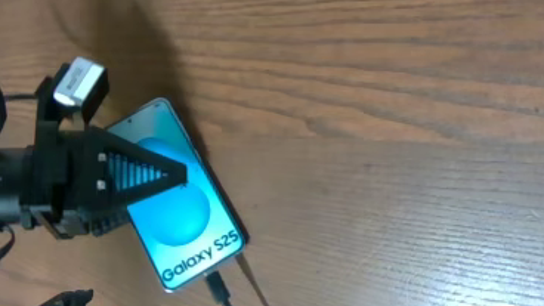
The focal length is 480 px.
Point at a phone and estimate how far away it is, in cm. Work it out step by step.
Pixel: (187, 223)
Edges: (130, 215), (208, 171)
Apparent span = sqrt((208 - 130)^2 + (215 - 171)^2) = 90 px
Physical span: about 7.0 cm
Distance = focal length * physical span / apparent span = 480 * 7.0 / 90 = 37.3 cm
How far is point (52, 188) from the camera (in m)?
0.320
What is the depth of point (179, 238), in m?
0.369
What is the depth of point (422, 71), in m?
0.282
